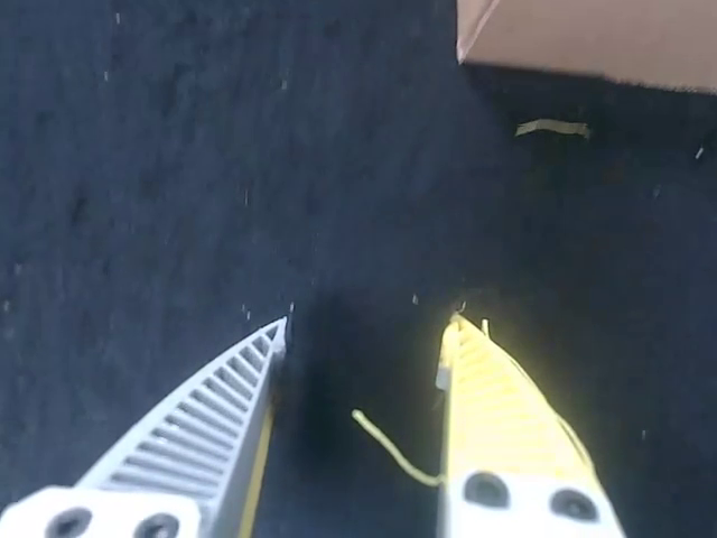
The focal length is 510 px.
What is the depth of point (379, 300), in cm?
14.9
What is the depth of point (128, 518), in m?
0.070
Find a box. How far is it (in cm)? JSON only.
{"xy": [584, 40], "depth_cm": 14.6}
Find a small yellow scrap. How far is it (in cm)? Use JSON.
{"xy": [552, 127], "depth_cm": 16.5}
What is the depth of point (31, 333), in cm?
13.7
